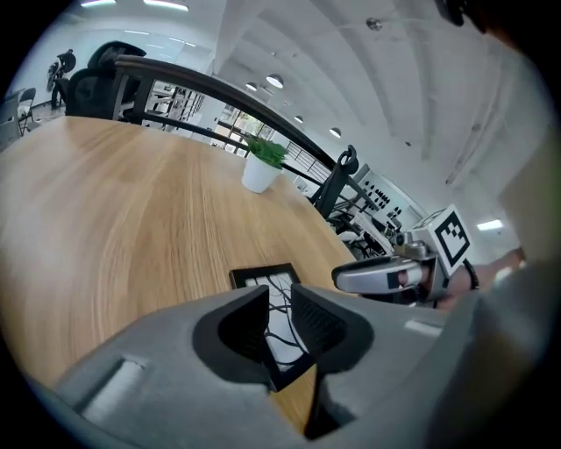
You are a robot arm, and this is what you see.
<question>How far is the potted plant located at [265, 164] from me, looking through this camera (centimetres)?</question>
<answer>32.5 cm</answer>
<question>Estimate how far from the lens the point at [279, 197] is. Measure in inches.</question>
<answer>18.4 in</answer>
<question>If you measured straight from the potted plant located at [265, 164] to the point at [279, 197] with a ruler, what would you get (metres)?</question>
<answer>0.159 m</answer>
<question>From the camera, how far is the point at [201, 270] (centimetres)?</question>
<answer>15.3 cm</answer>
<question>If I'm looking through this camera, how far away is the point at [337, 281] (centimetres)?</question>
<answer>15.3 cm</answer>
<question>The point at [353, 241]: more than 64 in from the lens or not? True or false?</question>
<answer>true</answer>
